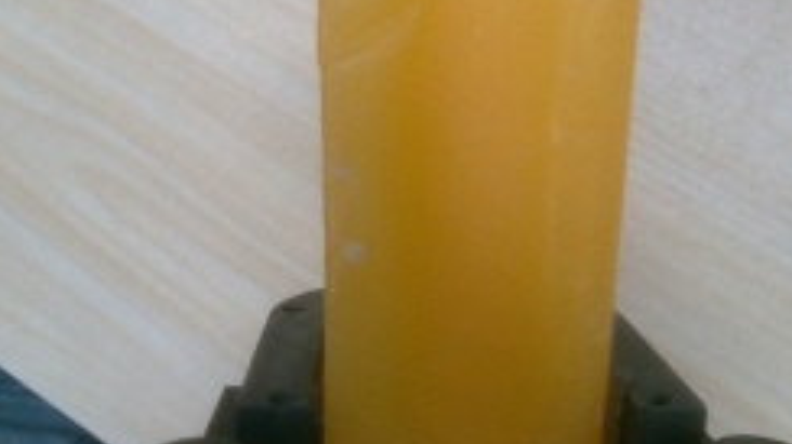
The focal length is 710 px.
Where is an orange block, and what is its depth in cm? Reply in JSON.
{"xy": [472, 234], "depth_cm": 6.9}
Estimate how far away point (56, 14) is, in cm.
18.7
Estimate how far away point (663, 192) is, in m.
0.161
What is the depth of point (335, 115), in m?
0.073
